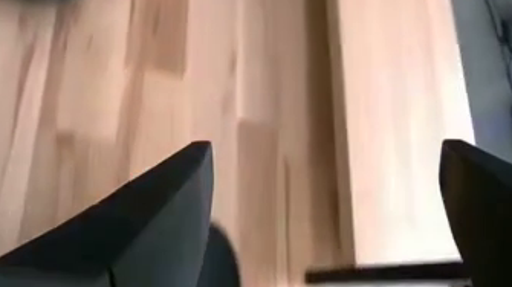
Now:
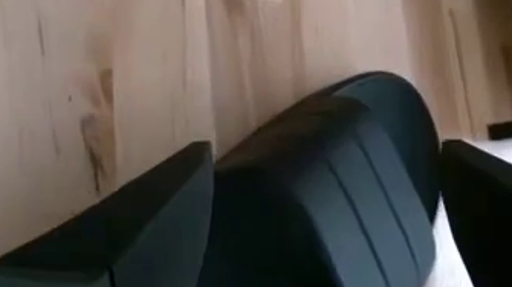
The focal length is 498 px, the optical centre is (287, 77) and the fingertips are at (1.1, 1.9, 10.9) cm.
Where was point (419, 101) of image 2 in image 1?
[231, 257]
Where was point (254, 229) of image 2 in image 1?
out of view
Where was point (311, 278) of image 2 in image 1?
out of view
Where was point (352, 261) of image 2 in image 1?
out of view
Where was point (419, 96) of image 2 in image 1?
[232, 252]
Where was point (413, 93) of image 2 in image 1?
[227, 249]
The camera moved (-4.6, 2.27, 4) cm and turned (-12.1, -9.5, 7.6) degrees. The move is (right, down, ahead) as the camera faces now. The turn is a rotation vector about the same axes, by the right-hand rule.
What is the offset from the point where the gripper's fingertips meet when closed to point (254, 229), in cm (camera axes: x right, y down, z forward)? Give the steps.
In image 1: out of view, so can't triangulate
Estimated depth ≈ 16.9 cm
Right of the camera = (x - centre x) * depth / focal length = (254 - 287) * 16.9 / 498 = -1.1 cm
Down from the camera = (y - centre y) * depth / focal length = (229 - 77) * 16.9 / 498 = 5.2 cm
Offset = (right, down, depth) - fingertips = (-1.1, 5.2, 16.9) - (1.1, 1.9, 10.9) = (-2.2, 3.3, 6.0) cm
If I closed now, would that point be between the fingertips? no
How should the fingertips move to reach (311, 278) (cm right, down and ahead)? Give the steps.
In image 1: out of view, so can't triangulate
Estimated depth ≈ 16.4 cm
Right of the camera = (x - centre x) * depth / focal length = (311 - 287) * 16.4 / 498 = 0.8 cm
Down from the camera = (y - centre y) * depth / focal length = (278 - 77) * 16.4 / 498 = 6.6 cm
Offset = (right, down, depth) - fingertips = (0.8, 6.6, 16.4) - (1.1, 1.9, 10.9) = (-0.3, 4.7, 5.5) cm
If I closed now, would that point be between the fingertips? no
